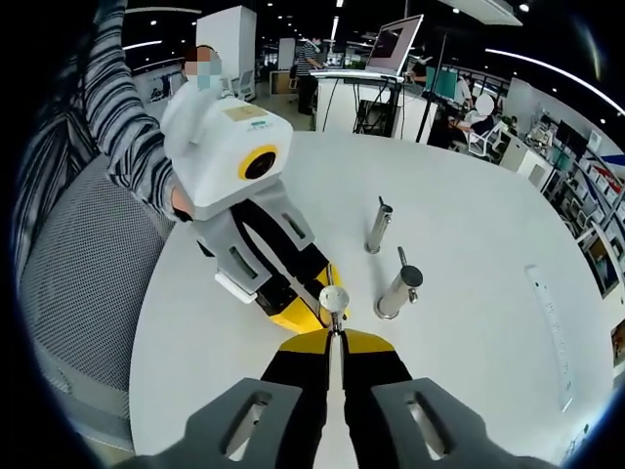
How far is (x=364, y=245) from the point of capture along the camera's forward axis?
24.5 cm

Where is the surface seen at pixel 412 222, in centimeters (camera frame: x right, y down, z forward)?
(12.7, -2.5, 28.1)

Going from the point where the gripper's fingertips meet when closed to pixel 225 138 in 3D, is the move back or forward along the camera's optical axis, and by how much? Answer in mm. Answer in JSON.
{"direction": "back", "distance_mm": 42}

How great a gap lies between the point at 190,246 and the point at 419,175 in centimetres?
41.9

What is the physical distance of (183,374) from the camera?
4.98 inches

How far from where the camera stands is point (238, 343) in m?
0.159

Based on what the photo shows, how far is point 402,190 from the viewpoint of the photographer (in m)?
0.334

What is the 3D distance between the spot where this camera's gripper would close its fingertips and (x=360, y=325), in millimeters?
65

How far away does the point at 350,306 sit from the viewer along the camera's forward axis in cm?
19.3

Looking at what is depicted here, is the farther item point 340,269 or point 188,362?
point 340,269

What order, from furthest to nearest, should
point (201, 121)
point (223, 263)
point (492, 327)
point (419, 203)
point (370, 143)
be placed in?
point (370, 143)
point (419, 203)
point (492, 327)
point (223, 263)
point (201, 121)

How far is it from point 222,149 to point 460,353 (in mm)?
260

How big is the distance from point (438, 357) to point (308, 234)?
173 millimetres

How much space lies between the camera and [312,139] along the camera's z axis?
0.453 meters

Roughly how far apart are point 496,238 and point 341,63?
401.9 cm

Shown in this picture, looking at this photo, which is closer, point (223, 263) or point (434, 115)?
point (223, 263)

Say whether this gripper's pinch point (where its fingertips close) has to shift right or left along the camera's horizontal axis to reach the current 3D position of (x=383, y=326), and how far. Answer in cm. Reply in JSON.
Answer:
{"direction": "right", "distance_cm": 5.1}

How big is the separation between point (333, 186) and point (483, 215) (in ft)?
0.983

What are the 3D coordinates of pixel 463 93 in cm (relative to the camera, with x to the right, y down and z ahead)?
(238.0, -251.2, 227.7)

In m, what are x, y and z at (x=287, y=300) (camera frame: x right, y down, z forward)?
(-0.026, 0.042, 0.136)

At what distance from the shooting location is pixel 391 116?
69.4 centimetres

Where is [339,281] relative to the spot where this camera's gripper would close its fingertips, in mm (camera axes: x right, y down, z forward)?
(8, -27, 43)

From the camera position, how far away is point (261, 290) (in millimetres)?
129

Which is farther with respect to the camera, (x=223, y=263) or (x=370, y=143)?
(x=370, y=143)

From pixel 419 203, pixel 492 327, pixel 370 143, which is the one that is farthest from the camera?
pixel 370 143

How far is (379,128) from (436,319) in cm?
263.2

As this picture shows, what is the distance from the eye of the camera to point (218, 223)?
0.420ft
